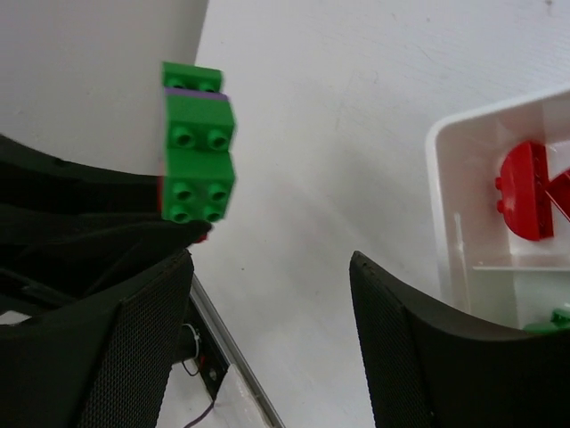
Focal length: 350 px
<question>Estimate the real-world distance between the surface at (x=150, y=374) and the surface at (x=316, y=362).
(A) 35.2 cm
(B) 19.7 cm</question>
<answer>(A) 35.2 cm</answer>
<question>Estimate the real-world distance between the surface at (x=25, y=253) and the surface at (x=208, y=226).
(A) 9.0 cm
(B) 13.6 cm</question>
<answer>(A) 9.0 cm</answer>
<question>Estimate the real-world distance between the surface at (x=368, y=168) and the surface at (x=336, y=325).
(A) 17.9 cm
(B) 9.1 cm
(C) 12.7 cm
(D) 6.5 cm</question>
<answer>(A) 17.9 cm</answer>
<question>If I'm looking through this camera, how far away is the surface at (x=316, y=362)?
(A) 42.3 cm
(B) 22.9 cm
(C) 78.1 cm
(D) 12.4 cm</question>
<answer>(A) 42.3 cm</answer>
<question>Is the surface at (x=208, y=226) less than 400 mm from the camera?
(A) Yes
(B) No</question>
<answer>(A) Yes</answer>
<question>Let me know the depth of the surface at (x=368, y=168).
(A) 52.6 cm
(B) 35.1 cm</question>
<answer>(B) 35.1 cm</answer>
